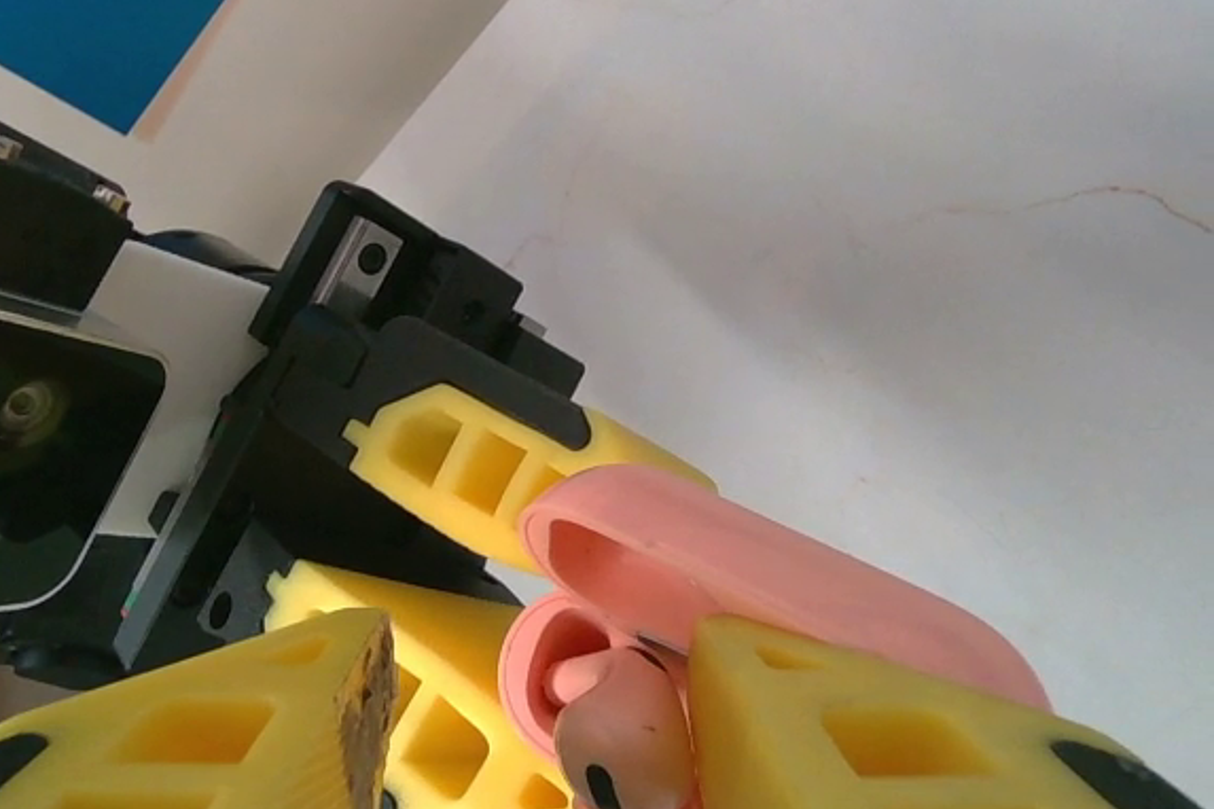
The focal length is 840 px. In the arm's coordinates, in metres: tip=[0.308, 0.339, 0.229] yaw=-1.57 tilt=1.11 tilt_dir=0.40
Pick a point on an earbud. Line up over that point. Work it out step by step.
Earbud: pixel (626, 767)
Where the gripper would land: (596, 661)
Gap right in the image ≈ 0.009 m
Gap up in the image ≈ -0.013 m
Image right, in the arm's axes = (cos(yaw), sin(yaw)) = (cos(-1.57), sin(-1.57)) = (0.001, -1.000)
Image up, in the arm's axes = (-sin(yaw), cos(yaw)) = (1.000, 0.001)
Move = gap right × image right + gap up × image up = 0.009 × (0.001, -1.000) + (-0.013) × (1.000, 0.001) = (-0.013, -0.009) m
Goal = tip + move = (0.308, 0.339) + (-0.013, -0.009) = (0.295, 0.330) m
Length of the move = √((-0.013)² + (-0.009)²) = 0.016 m
Lined up to begin with (within 0.02 m)? 0.016 < 0.02, so yes
